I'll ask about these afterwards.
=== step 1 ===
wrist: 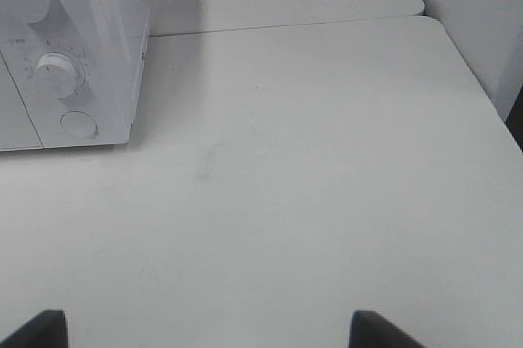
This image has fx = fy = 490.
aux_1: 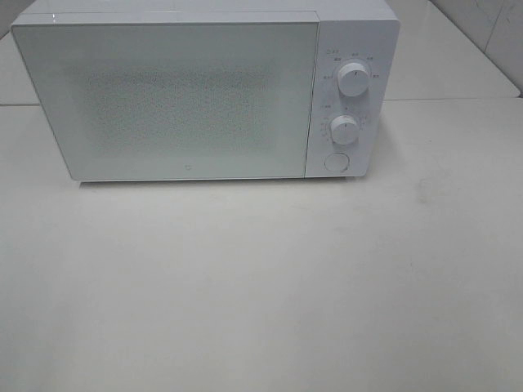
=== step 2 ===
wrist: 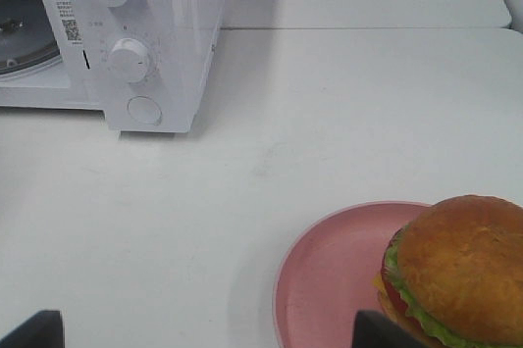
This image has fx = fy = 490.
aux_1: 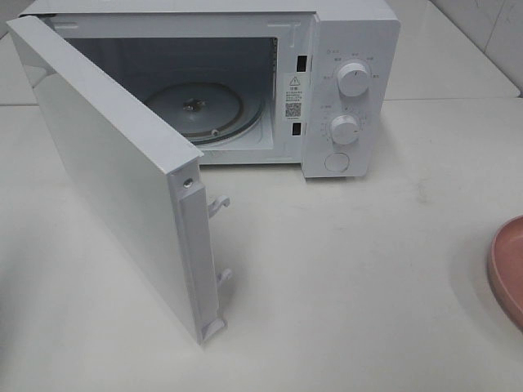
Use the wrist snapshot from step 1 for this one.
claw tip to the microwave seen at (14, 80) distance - 42 centimeters
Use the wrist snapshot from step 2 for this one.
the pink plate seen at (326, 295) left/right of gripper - Right
